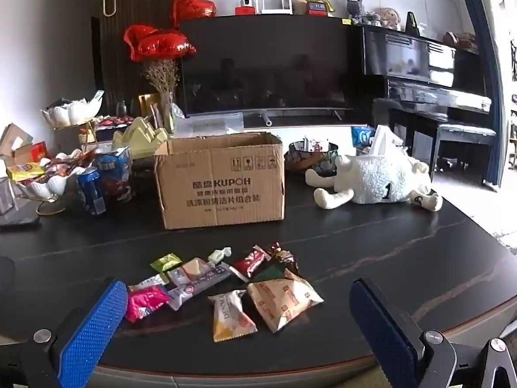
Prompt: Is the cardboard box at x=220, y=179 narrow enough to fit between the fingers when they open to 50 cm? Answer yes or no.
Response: Yes.

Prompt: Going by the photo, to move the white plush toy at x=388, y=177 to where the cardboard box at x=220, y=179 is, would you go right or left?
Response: Left.

